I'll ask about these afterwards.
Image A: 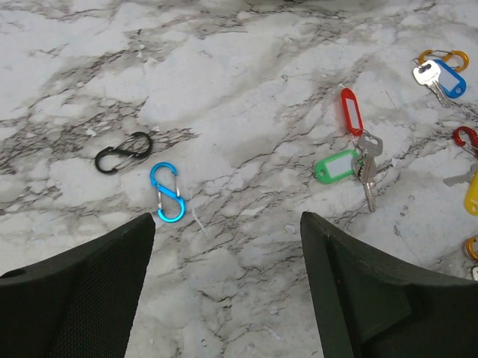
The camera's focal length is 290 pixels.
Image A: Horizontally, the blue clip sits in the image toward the left.
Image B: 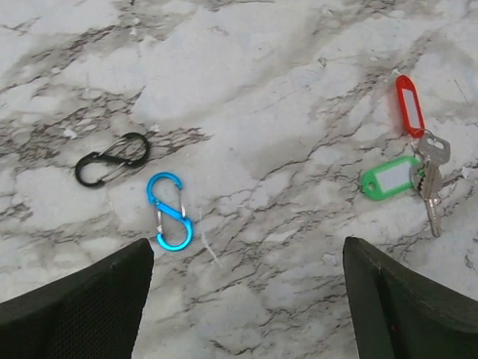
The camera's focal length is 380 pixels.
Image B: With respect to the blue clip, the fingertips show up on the right side of the frame.
